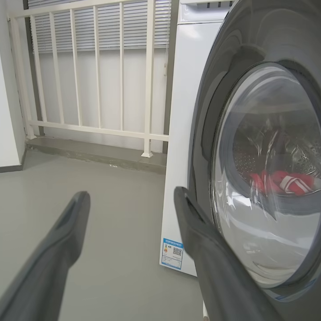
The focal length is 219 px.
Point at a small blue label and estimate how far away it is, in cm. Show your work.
Location: (171, 254)
Edges: (160, 252), (183, 255)
Size in the image = sqrt((183 - 160)**2 + (255 - 252)**2) = 23 px
Physical size ~ 6.5 cm
Depth = focal length * physical size / size in the image = 219 * 6.5 / 23 = 61.9 cm
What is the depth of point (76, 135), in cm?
163.5
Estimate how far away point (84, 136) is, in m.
1.61
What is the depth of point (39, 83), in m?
1.46
